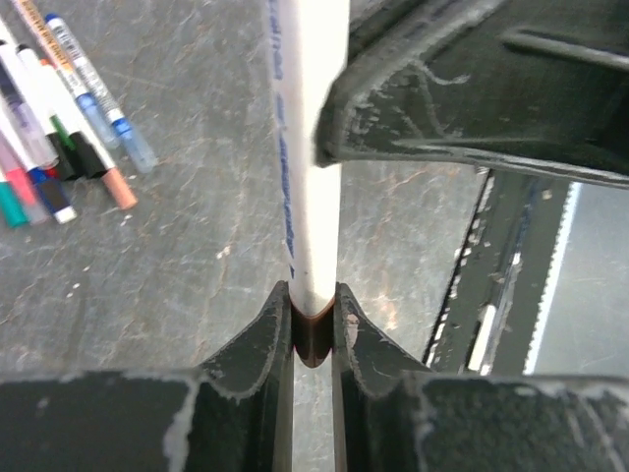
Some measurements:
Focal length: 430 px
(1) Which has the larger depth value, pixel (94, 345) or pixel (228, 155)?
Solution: Pixel (228, 155), it's more distant.
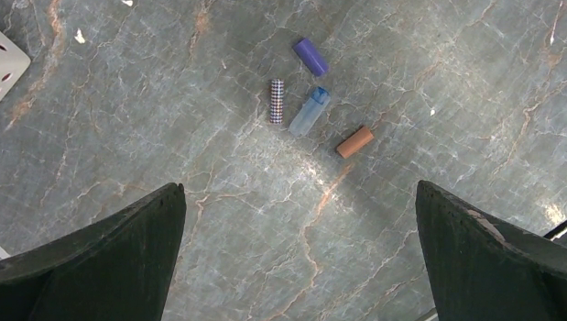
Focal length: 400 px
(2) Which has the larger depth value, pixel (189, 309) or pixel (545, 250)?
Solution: Pixel (189, 309), it's more distant.
